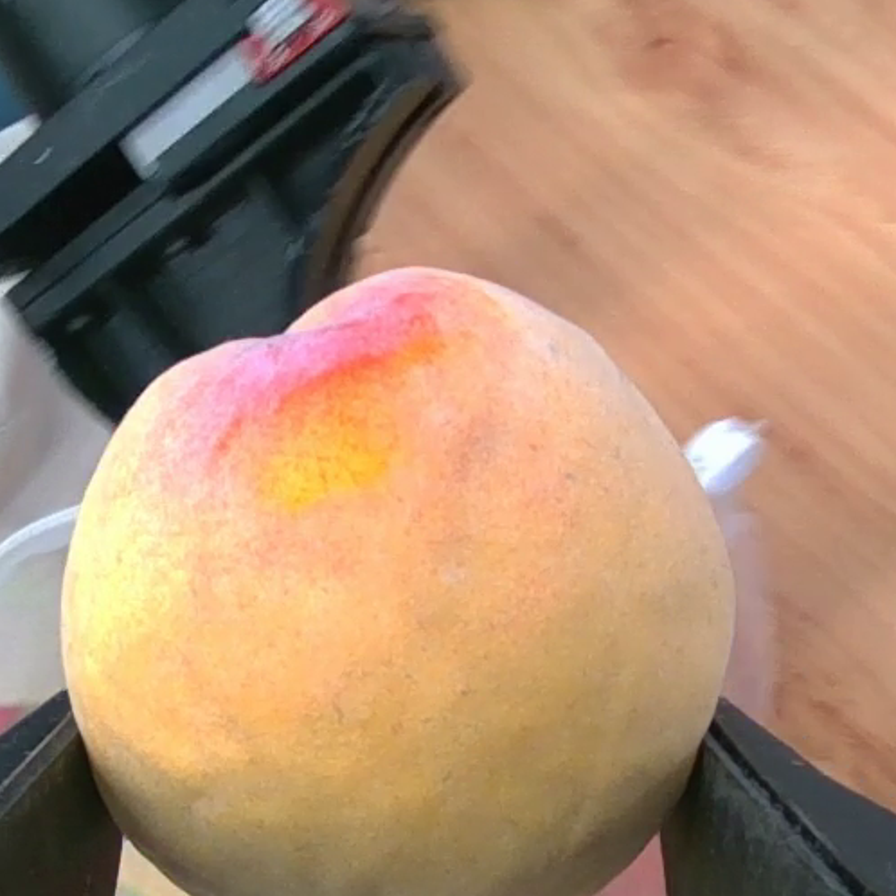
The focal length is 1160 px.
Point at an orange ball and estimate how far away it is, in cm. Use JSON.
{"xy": [398, 609], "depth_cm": 10.0}
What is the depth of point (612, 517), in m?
0.107
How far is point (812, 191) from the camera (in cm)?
53.0
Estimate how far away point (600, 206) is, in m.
0.546
